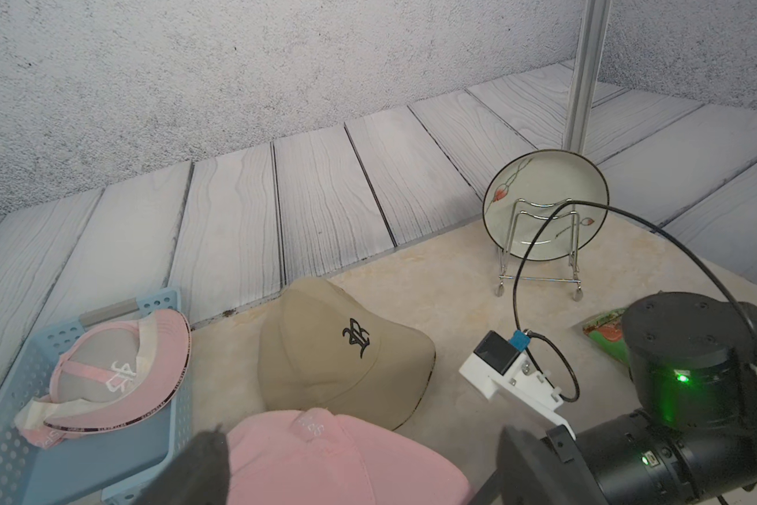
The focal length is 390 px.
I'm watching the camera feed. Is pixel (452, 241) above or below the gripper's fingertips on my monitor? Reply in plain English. Pixel (452, 241) appears above the gripper's fingertips in the picture.
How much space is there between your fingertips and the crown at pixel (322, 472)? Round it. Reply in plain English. My estimate: 27 cm.
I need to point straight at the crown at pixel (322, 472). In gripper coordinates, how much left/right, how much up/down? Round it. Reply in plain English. It's 2 cm to the left and 23 cm down.
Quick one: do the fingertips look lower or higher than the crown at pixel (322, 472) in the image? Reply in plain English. In the image, the fingertips appear higher than the crown at pixel (322, 472).
